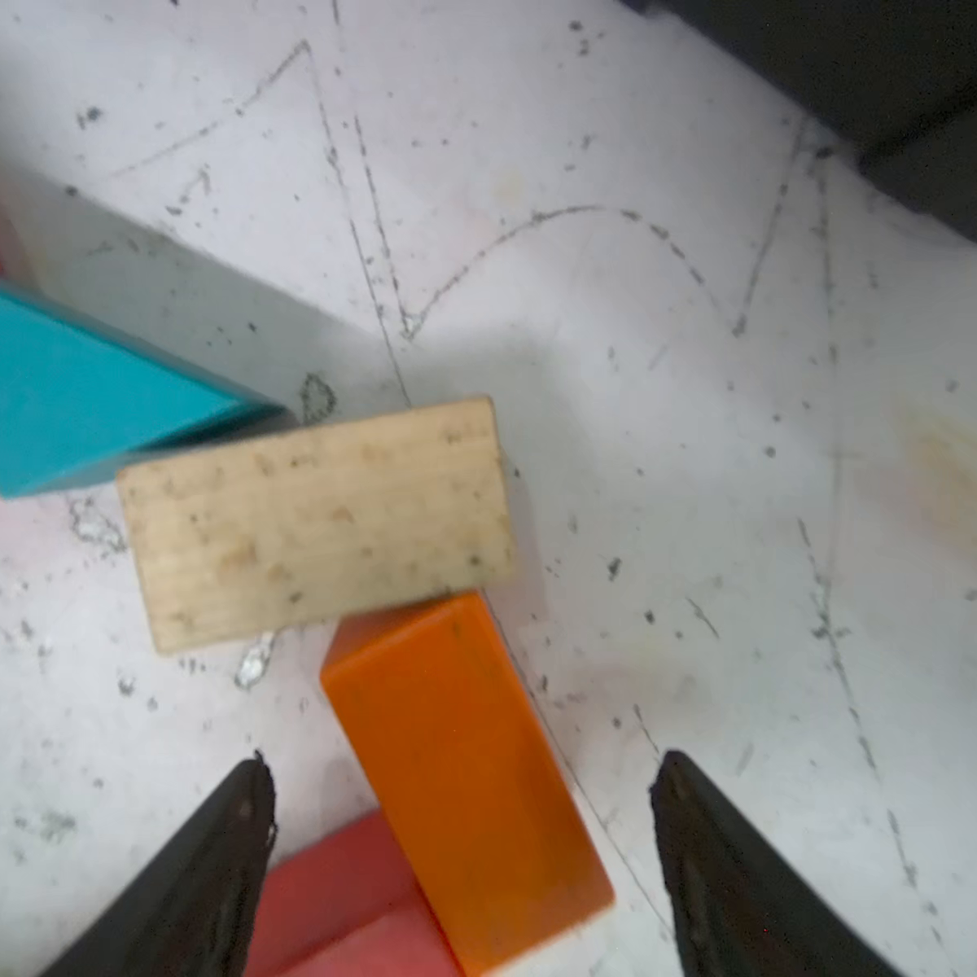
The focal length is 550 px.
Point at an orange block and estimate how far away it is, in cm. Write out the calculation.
Pixel: (424, 677)
Opposite edges: (382, 814), (545, 737)
Size in the image = √((545 − 382)² + (814 − 737)²) = 180 px
True size ≈ 3.0 cm
Distance = focal length × true size / size in the image = 550 × 3.0 / 180 = 9.2 cm
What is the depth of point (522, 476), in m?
0.119
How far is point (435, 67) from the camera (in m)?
0.111
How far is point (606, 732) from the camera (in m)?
0.125
